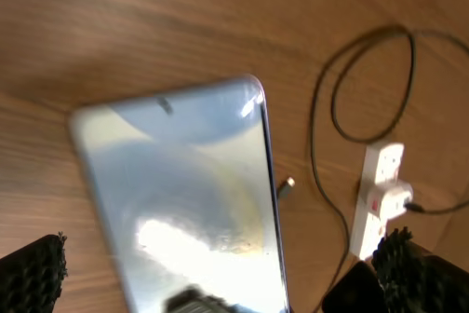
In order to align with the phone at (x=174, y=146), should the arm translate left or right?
left
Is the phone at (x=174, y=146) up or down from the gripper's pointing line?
down
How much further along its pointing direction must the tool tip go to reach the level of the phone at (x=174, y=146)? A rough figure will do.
0.20 metres
